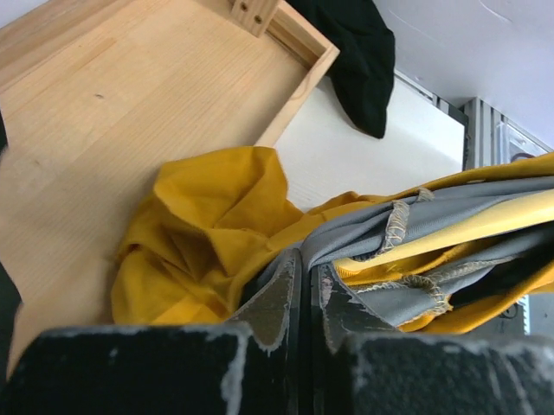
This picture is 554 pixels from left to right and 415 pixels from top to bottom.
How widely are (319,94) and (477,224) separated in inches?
16.11

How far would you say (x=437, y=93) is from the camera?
2.311ft

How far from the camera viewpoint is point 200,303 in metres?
0.299

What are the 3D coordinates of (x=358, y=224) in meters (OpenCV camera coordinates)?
(0.033, 0.007, 0.146)

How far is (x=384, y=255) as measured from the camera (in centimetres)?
14.3

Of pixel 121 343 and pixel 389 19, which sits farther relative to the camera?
pixel 389 19

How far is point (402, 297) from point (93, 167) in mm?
315

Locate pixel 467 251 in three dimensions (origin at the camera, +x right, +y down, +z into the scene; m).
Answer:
(0.087, 0.020, 0.162)

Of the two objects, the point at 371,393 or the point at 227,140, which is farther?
the point at 227,140

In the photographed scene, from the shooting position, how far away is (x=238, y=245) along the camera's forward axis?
0.286m

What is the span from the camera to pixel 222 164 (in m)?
0.351

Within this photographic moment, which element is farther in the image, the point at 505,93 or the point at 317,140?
the point at 505,93

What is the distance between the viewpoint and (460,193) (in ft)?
0.511

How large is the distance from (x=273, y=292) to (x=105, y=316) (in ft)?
0.921

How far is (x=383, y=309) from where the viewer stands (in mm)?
147

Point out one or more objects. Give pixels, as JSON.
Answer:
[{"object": "hanger bar", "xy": [525, 208]}]

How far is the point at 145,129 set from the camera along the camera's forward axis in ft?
1.291

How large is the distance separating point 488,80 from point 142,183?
621 mm
